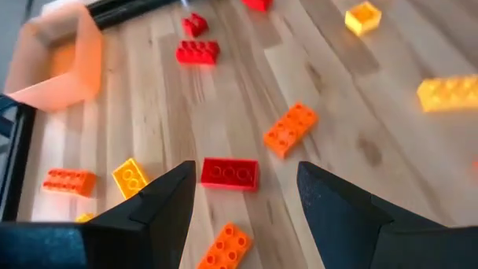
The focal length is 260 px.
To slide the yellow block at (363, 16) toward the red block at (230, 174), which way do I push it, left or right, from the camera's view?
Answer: Left.
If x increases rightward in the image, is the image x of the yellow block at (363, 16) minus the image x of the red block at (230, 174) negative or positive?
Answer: Positive.
